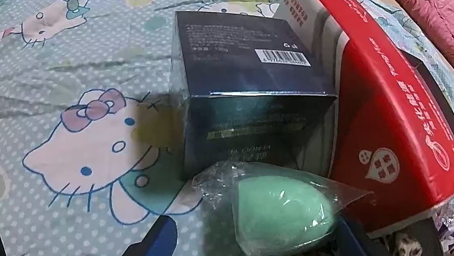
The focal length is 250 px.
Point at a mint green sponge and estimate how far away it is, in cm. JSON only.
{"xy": [281, 215], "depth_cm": 10.3}
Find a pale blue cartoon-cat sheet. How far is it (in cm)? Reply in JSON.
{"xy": [96, 37], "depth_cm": 15.4}
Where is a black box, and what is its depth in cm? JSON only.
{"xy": [250, 97], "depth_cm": 10.1}
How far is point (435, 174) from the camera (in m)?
0.09
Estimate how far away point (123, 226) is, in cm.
11.0
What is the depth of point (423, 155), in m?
0.09
